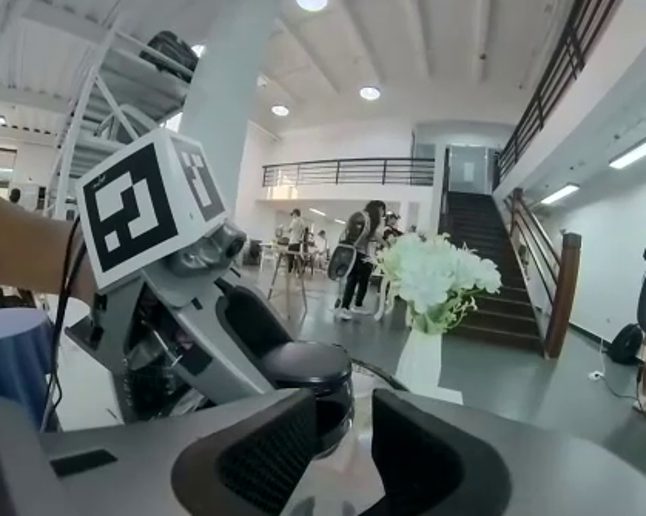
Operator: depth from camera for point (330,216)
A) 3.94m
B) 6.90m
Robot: B
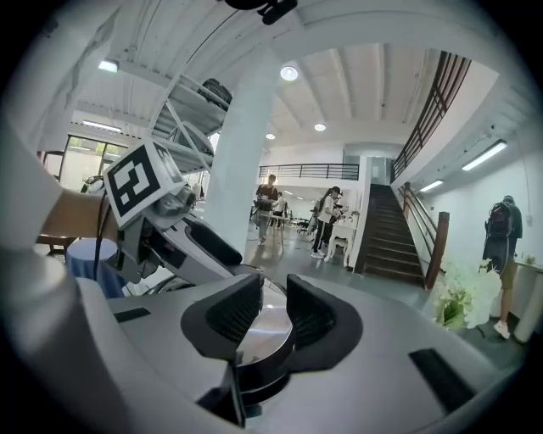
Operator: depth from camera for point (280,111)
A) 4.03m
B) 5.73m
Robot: B
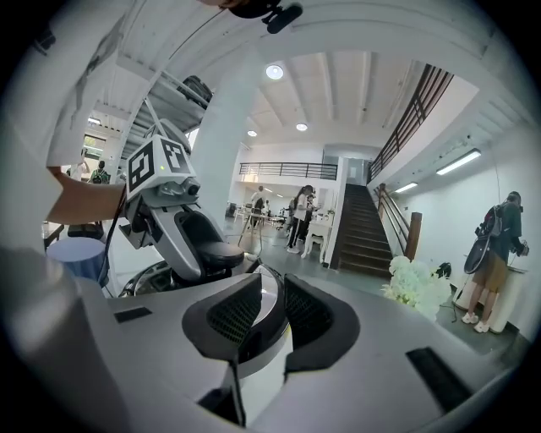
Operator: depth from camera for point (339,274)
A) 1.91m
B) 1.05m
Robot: A
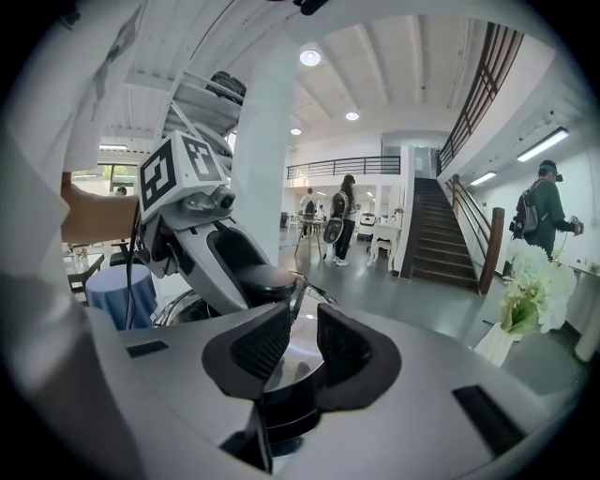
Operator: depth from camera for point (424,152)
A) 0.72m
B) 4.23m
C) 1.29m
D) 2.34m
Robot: B
